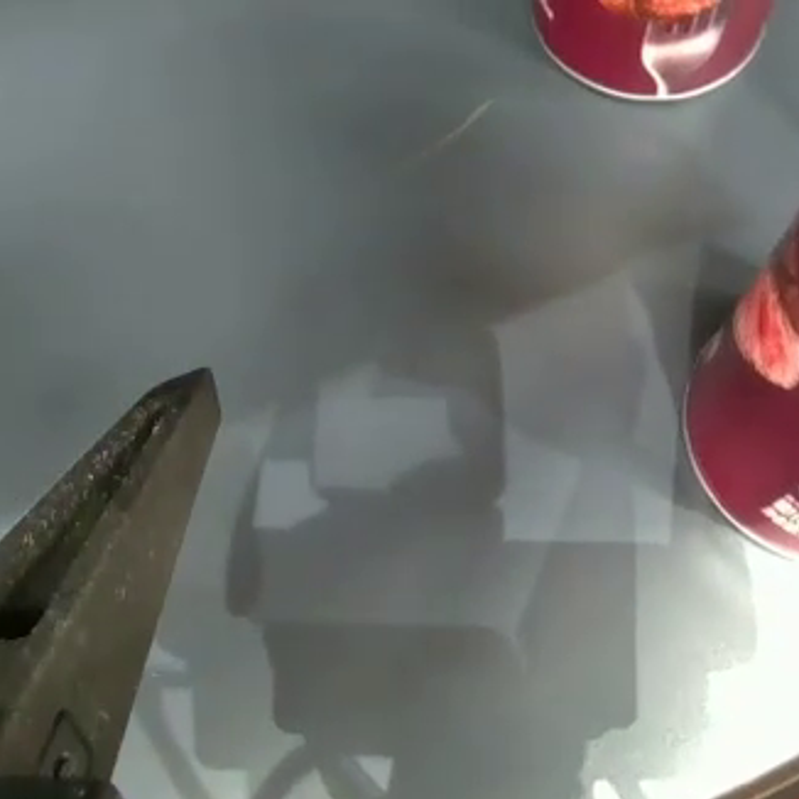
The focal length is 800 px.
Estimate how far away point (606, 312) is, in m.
0.210
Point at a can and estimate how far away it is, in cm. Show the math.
Position in the image: (653, 50)
Edge pixels: (547, 50), (753, 50)
Span in the image = 753 - 547 = 206 px
True span ≈ 6.0 cm
Depth = focal length * true span / span in the image = 800 * 6.0 / 206 = 23.3 cm
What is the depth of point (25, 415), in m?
0.197
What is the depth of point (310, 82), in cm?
23.5
